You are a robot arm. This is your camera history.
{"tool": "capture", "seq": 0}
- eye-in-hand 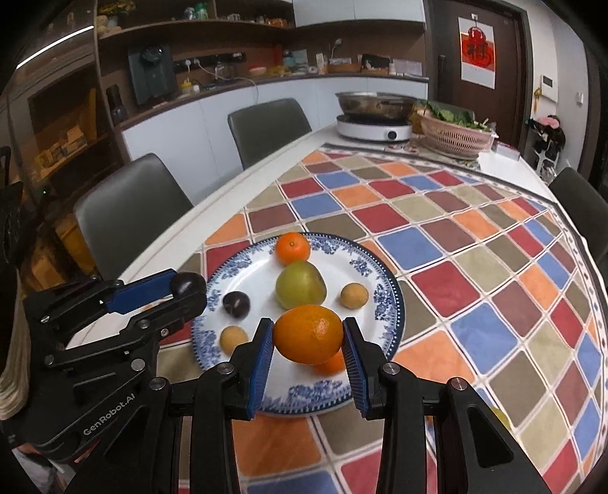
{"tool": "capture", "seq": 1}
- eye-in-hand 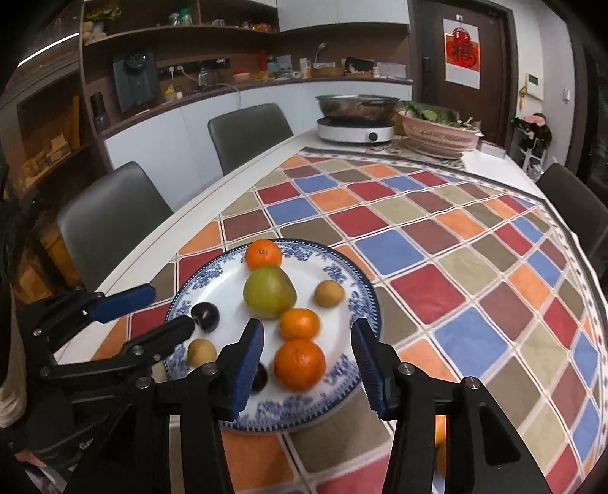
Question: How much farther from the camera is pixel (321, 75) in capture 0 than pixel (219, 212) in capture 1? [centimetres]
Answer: 103.7 centimetres

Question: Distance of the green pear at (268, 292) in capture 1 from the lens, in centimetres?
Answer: about 19.6 centimetres

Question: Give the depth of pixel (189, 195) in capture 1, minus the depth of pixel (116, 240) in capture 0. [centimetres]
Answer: 40.8 centimetres

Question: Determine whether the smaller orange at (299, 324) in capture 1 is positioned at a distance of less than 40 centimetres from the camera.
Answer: yes

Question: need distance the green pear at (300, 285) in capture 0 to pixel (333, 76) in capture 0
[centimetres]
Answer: about 190.9 centimetres

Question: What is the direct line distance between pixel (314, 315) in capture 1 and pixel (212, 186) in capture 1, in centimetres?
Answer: about 43.0 centimetres

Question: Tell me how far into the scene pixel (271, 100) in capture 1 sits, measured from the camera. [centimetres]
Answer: about 125.7 centimetres

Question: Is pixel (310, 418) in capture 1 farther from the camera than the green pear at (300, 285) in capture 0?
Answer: no

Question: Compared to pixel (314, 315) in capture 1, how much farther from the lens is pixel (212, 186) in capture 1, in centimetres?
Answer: about 29.4 centimetres

